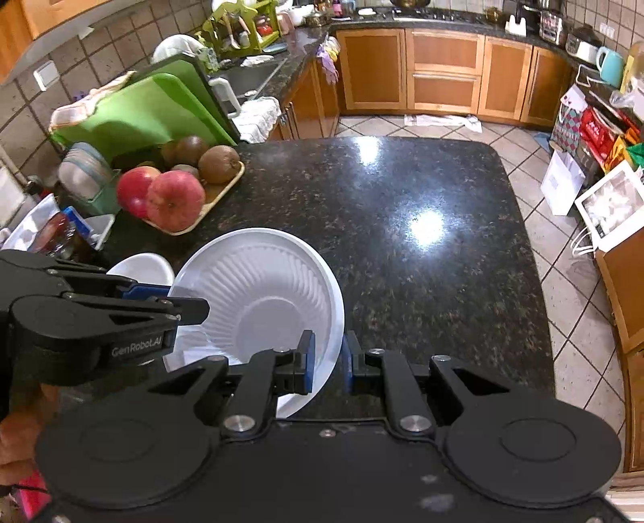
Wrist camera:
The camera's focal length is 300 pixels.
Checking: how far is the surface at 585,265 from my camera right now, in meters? 1.260 m.
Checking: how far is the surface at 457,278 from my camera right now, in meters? 0.280 m.
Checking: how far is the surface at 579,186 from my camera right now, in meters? 1.264 m.
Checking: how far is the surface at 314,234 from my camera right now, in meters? 0.336 m.
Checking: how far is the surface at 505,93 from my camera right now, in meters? 1.803 m.
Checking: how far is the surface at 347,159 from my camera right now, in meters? 0.405 m.
